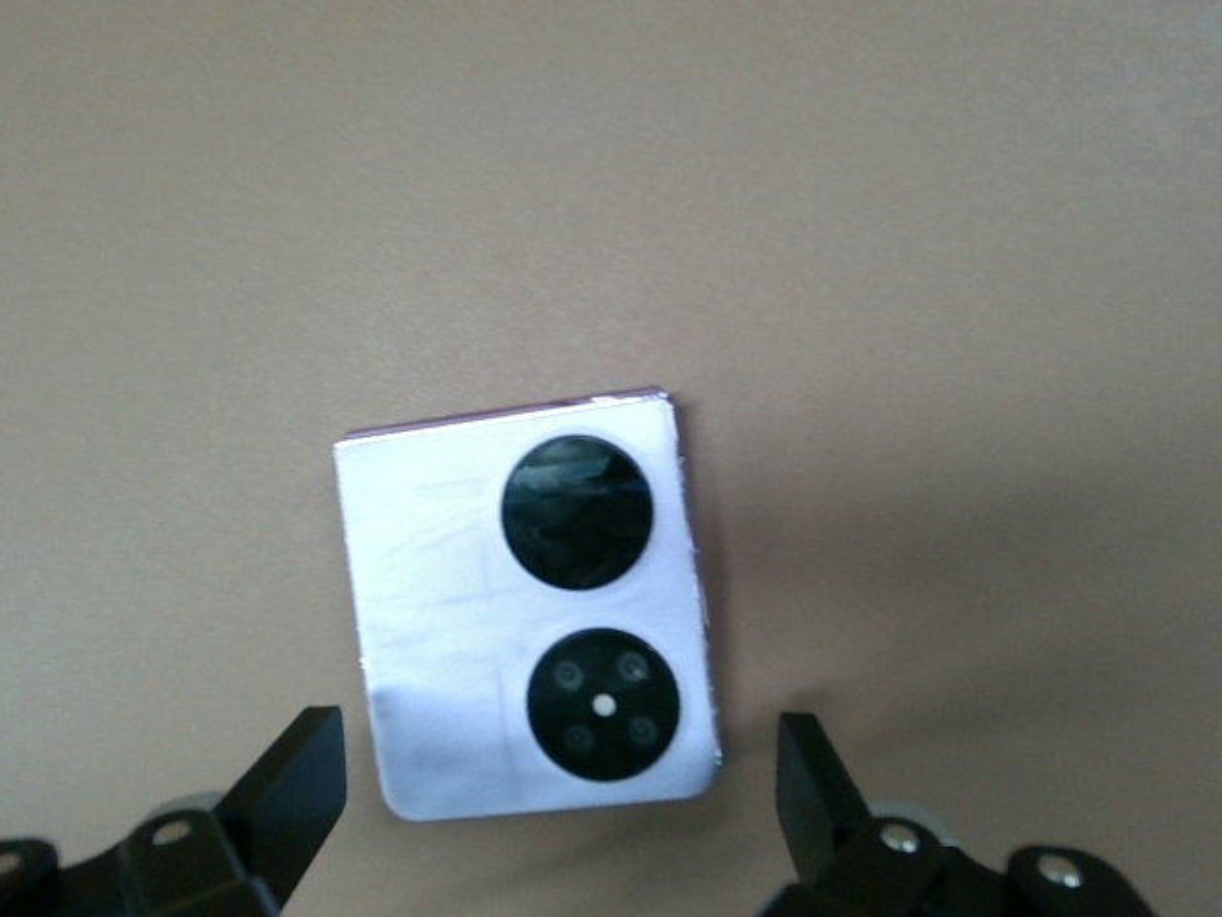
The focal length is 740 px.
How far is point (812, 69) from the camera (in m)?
0.166
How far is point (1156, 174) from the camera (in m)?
0.158
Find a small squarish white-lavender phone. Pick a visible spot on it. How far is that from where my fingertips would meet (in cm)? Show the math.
Where the fingertips would meet: pixel (566, 730), depth ≈ 16.4 cm
Small squarish white-lavender phone: pixel (527, 597), depth ≈ 15.3 cm
Ahead = object depth - fingertip depth = 15.3 - 16.4 = -1.1 cm
Right of the fingertips ≈ -0.7 cm
Down from the fingertips ≈ -3.2 cm
Total distance = sqrt(ahead^2 + right^2 + down^2) = sqrt((-1.1)^2 + (-0.7)^2 + (-3.2)^2) = 3.5 cm
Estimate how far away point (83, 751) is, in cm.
18.6
